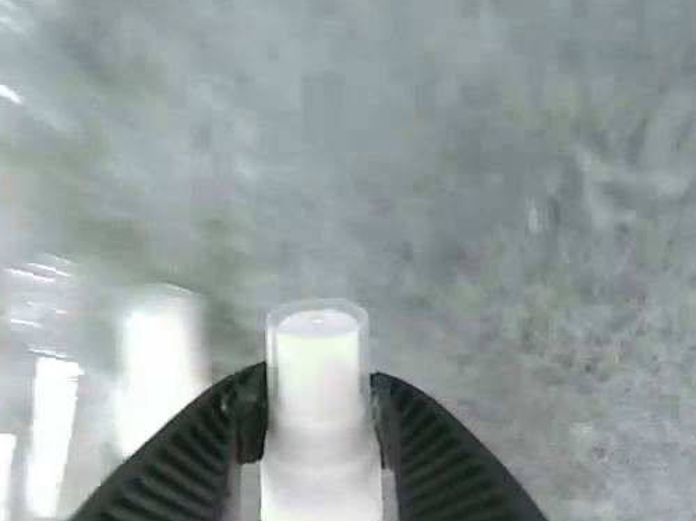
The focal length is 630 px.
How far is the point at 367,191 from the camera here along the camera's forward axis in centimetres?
14.9

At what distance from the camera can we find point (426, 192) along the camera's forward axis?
0.15 metres

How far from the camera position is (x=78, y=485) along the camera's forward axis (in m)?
0.17

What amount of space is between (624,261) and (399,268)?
56mm

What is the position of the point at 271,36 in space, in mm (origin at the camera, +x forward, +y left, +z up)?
(139, 17, 48)

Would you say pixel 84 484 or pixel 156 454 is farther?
pixel 84 484

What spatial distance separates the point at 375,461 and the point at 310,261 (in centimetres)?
5.2

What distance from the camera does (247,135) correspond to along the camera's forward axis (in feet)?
0.48

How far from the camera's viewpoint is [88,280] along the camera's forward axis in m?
0.15

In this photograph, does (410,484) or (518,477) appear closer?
(410,484)

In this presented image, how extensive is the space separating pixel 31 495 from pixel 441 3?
165mm

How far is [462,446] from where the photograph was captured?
4.17 inches

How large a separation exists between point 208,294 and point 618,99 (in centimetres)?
10.7

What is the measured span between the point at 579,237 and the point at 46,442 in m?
0.15

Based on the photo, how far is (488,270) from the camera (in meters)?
0.16

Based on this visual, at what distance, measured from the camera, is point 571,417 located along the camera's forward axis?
0.553 ft

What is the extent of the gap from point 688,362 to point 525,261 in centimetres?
5.4

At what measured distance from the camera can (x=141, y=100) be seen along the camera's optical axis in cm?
14.3

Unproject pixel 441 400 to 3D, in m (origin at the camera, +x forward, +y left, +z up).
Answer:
(0.167, -0.025, -0.038)

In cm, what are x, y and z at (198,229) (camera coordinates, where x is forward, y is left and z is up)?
(15.2, 3.6, 0.7)
